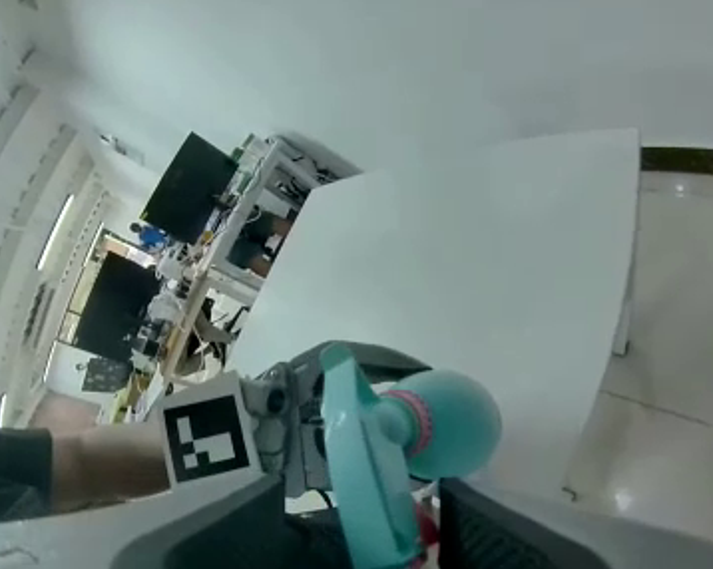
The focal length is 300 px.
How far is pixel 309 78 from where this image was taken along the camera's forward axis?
133.1 cm

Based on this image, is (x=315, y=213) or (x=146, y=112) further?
(x=146, y=112)

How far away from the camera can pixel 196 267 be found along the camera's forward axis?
1644 mm

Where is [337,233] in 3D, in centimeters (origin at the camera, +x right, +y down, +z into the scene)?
(-4.2, -11.3, 66.8)

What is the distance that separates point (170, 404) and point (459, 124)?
1.480m

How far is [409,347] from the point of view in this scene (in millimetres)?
389

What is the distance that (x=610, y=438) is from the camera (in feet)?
2.186

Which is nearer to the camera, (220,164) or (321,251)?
(321,251)

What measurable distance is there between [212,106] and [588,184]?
213.9cm

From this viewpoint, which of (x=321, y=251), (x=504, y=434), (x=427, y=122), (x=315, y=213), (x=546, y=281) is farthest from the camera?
(x=427, y=122)

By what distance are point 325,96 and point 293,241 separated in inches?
40.08

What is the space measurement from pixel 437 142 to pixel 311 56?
0.703 meters

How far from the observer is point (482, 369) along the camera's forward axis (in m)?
0.304

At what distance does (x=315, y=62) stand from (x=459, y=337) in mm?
1420

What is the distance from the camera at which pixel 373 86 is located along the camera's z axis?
125.6 cm

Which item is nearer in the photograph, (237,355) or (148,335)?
(237,355)

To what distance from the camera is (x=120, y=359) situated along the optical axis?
149.8 cm

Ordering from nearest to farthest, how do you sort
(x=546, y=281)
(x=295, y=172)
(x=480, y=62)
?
(x=546, y=281), (x=480, y=62), (x=295, y=172)

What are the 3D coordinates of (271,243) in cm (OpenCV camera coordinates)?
(-66.2, -32.8, 234.3)

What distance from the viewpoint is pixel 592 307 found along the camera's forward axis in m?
0.252

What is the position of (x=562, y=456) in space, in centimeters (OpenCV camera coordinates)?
(18.5, 14.7, 20.8)

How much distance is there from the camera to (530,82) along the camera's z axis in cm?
90.7

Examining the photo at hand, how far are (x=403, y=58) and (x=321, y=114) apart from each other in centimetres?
61.0
